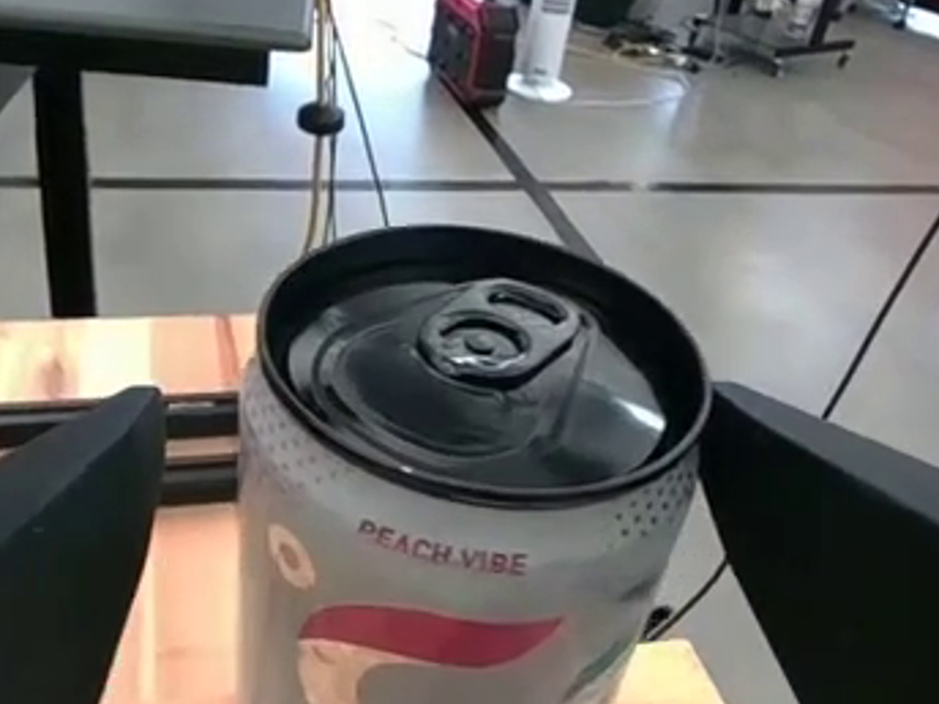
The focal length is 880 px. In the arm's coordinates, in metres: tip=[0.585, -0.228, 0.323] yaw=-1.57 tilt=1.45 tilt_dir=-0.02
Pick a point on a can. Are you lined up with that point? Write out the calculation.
Can: pixel (476, 383)
Going straight down, the gripper lands at: (440, 414)
Offset right in the image ~ 0.003 m
Offset up in the image ~ -0.004 m
Image right, in the arm's axes = (cos(yaw), sin(yaw)) = (cos(-1.57), sin(-1.57)) = (0.001, -1.000)
Image up, in the arm's axes = (-sin(yaw), cos(yaw)) = (1.000, 0.001)
Move = offset right * image right + offset up * image up = 0.003 * (0.001, -1.000) + (-0.004) * (1.000, 0.001) = (-0.004, -0.003) m
New position = tip + move = (0.585, -0.228) + (-0.004, -0.003) = (0.581, -0.231) m
Length of the move = sqrt((-0.004)**2 + (-0.003)**2) = 0.005 m
Lined up (within 0.02 m)? 0.005 < 0.02, so yes
